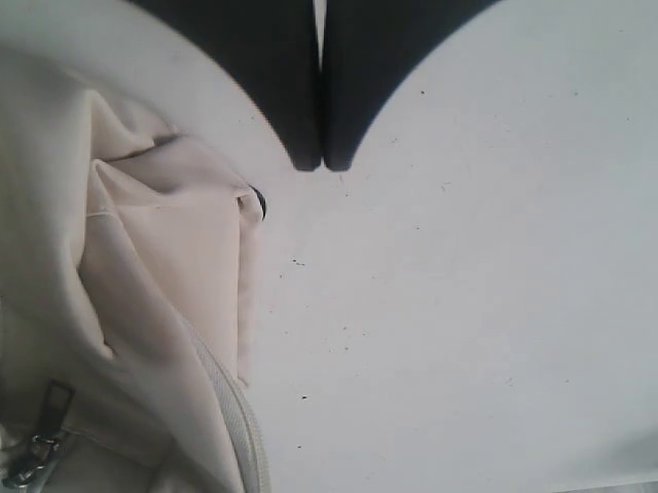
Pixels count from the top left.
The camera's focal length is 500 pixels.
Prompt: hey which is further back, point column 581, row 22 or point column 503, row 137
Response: Point column 503, row 137.

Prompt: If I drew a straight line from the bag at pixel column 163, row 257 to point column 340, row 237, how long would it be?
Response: 111 millimetres.

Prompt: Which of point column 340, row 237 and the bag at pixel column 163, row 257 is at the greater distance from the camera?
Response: Point column 340, row 237.

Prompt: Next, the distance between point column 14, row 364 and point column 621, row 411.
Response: 536 millimetres.

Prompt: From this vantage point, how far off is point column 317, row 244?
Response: 292 millimetres.

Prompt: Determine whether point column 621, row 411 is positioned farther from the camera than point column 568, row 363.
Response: Yes.

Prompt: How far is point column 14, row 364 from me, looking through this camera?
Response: 181 millimetres.

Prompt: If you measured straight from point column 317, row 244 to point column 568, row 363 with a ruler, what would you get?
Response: 266 millimetres.

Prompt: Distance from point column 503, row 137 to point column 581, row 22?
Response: 58 millimetres.

